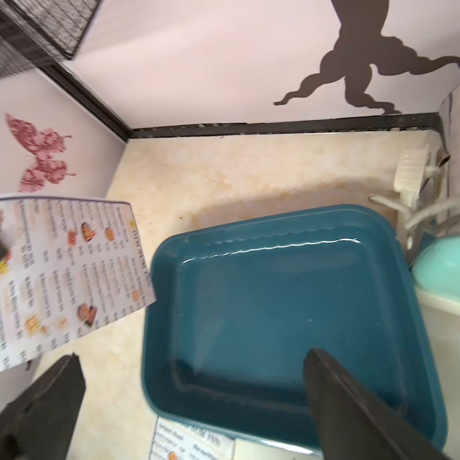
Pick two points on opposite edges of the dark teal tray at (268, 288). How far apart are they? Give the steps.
Actual size ≈ 35.8 cm
Edges: (145, 331), (423, 326)
Apparent size = √((423 − 145)² + (331 − 326)²) = 278 px
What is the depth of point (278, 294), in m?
0.395
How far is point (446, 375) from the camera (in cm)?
28.3
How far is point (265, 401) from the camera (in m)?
0.358
